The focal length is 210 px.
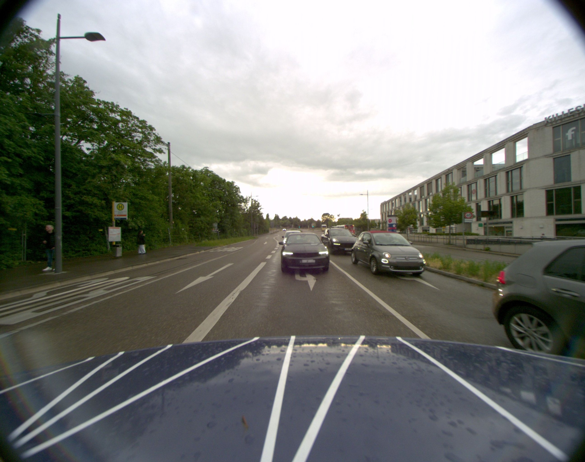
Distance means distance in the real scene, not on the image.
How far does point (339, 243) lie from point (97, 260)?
14.4 m

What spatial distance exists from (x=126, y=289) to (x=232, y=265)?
4.52 meters

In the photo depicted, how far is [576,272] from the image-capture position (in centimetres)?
209

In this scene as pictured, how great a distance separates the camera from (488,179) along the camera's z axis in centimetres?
3557

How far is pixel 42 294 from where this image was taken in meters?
6.27

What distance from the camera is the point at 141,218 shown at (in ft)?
54.0

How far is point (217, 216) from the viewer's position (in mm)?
37418

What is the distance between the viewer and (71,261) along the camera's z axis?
11.7m

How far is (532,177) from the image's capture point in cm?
2772

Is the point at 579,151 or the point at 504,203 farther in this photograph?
the point at 504,203

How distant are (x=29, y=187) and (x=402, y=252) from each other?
1778 cm

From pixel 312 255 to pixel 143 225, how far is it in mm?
15955

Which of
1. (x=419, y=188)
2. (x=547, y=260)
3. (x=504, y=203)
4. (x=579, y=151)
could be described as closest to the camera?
(x=547, y=260)

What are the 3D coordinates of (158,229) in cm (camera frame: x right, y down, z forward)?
(-1268, -39, 1925)

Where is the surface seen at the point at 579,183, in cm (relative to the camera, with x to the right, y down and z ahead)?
(3380, -588, 2425)

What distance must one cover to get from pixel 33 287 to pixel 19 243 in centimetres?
637

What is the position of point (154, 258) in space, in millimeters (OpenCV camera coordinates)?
(-8731, 1599, 12845)

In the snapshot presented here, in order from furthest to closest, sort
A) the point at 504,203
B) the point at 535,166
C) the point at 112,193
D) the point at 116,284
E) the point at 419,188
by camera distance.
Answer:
the point at 419,188 > the point at 504,203 > the point at 535,166 > the point at 112,193 > the point at 116,284

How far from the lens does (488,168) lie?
115 ft

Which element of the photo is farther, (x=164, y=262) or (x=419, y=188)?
(x=419, y=188)

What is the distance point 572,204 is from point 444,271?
33692mm

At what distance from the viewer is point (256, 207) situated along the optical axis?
63066 mm

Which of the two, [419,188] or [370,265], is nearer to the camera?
[370,265]
